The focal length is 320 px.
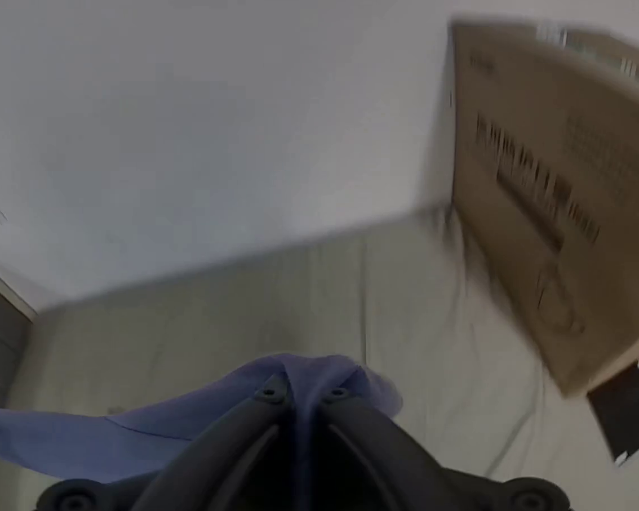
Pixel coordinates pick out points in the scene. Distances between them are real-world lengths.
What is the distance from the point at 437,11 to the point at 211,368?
88.3cm

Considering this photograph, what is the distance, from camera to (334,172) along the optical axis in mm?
738

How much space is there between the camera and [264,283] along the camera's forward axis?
0.768m

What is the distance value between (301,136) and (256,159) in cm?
11.3

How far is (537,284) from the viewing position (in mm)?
513

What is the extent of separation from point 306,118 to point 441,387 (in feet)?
1.935

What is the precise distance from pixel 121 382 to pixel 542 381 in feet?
2.935

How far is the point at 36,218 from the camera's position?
64.2 centimetres

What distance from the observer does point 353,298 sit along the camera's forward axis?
0.693 meters

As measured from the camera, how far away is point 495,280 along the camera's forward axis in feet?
2.124

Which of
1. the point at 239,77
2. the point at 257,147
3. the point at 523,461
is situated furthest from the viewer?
the point at 257,147

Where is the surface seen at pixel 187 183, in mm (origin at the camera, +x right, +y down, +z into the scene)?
(-303, -166, 686)

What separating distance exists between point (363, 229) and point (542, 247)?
0.456 meters

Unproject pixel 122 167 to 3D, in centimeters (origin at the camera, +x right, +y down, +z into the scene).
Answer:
(-44.7, -19.9, 62.0)

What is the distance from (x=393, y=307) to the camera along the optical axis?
0.656m

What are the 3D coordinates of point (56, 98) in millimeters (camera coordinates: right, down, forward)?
(-550, -329, 464)

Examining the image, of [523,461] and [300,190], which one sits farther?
[300,190]

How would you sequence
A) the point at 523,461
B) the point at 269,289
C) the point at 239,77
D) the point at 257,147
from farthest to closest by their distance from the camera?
the point at 269,289 > the point at 257,147 > the point at 239,77 > the point at 523,461

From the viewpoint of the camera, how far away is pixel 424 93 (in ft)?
2.067

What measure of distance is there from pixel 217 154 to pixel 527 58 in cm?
62.6

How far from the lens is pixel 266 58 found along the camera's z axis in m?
0.529

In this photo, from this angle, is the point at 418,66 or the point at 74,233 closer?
the point at 418,66

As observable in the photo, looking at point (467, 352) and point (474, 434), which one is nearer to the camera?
point (474, 434)
